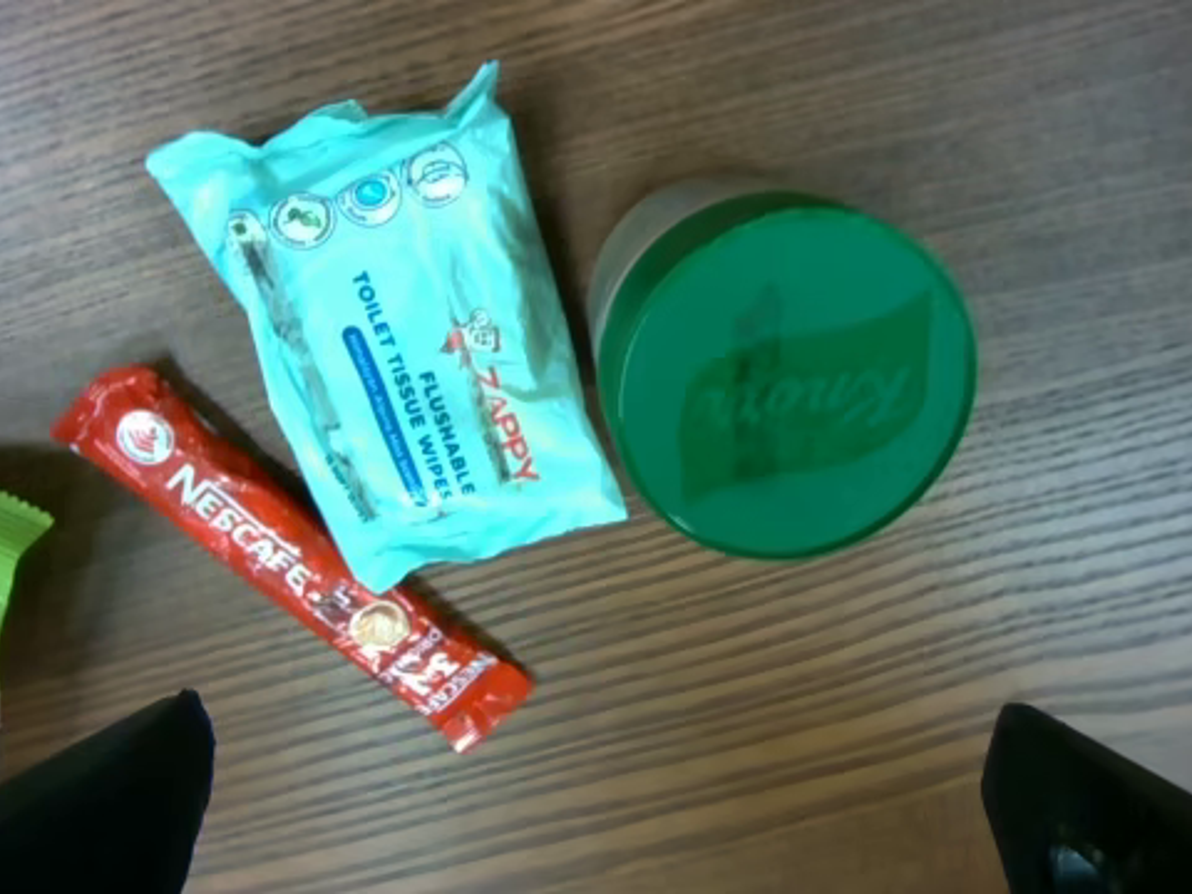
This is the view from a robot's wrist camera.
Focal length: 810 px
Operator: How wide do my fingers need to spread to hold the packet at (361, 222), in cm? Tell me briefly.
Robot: 7.2 centimeters or so.
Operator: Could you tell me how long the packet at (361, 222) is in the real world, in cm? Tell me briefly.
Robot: Estimated 11.6 centimeters.
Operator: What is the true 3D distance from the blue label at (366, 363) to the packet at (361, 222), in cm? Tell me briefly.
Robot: Somewhere around 3.4 centimeters.
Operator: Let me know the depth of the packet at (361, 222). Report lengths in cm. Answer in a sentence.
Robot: Its depth is about 18.0 centimeters.
